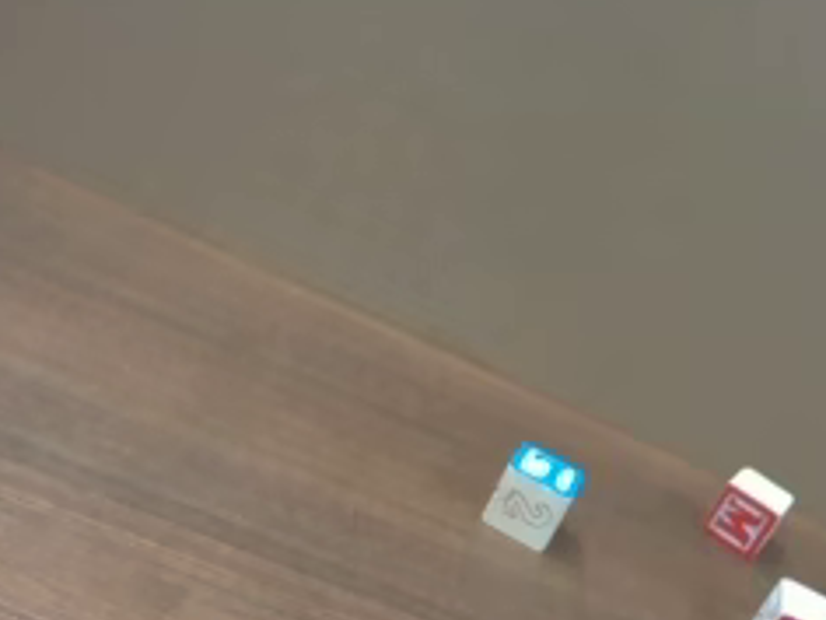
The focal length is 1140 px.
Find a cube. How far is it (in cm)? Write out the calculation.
Location: (540, 488)
Edges: (509, 533), (559, 457)
Size in the image = √((559 − 509)² + (533 − 457)²) = 91 px
Actual size ≈ 3.9 cm
Depth = focal length × actual size ÷ size in the image = 1140 × 3.9 ÷ 91 = 48.9 cm
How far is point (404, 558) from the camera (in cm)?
44.8
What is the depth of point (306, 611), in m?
0.397
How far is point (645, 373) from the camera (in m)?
0.622
